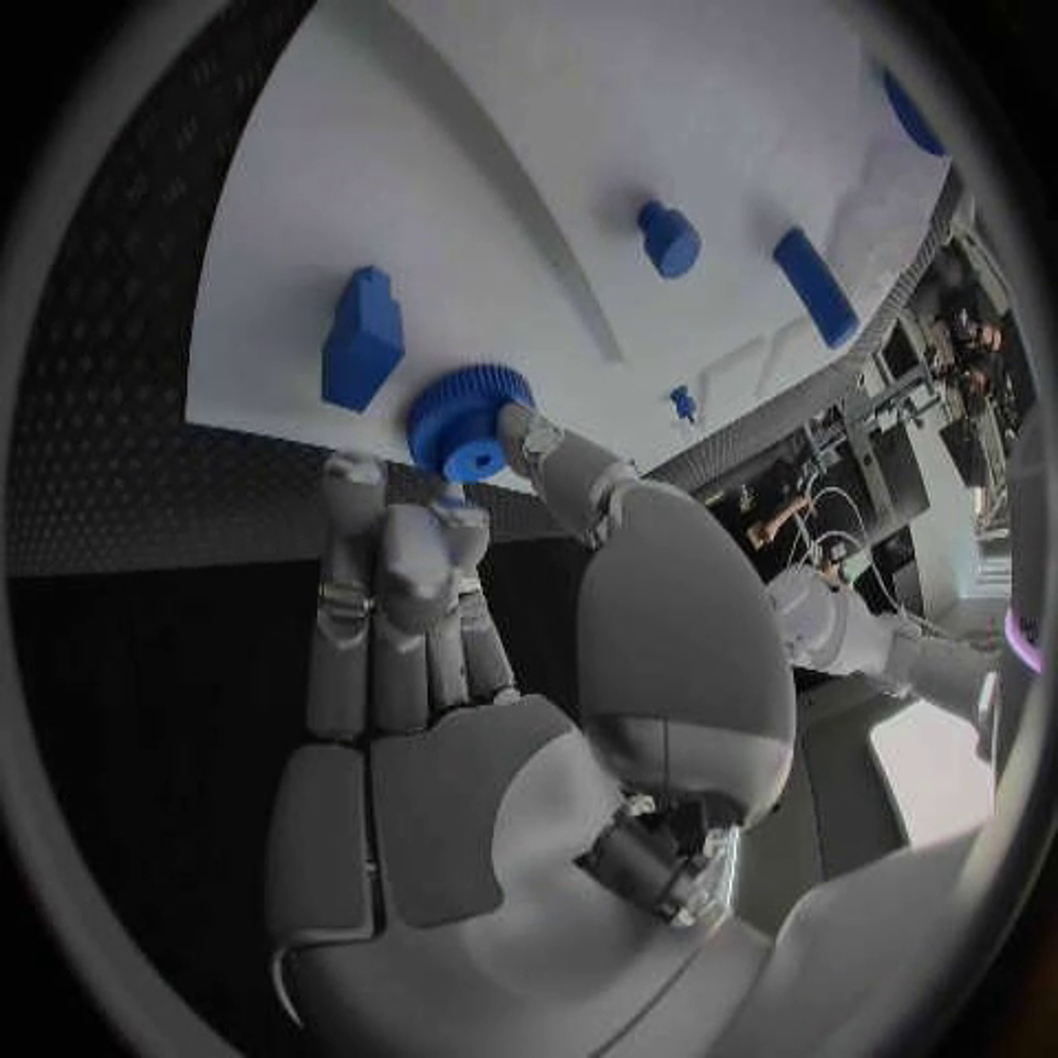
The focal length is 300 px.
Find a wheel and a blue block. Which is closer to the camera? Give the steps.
Wheel: at (466, 422), depth ≈ 11.5 cm
Blue block: at (364, 336), depth ≈ 5.3 cm
Depths: 5.3 < 11.5
Closer: blue block
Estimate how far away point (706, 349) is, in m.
0.14
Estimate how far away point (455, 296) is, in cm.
8.1
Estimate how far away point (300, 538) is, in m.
0.18
